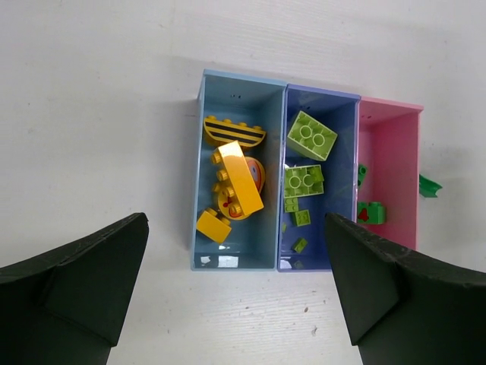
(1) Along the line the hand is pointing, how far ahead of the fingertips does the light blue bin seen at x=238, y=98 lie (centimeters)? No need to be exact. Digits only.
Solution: 17
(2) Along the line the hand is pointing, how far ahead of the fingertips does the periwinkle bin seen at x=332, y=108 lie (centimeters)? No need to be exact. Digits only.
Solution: 18
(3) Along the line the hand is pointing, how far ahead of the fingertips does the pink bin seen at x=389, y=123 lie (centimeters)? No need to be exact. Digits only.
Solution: 19
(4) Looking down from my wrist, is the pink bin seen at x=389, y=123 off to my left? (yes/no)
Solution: no
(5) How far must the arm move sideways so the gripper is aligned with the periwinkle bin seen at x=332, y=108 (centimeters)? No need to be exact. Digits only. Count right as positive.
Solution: 10
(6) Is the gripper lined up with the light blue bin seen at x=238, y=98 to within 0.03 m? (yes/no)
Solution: no
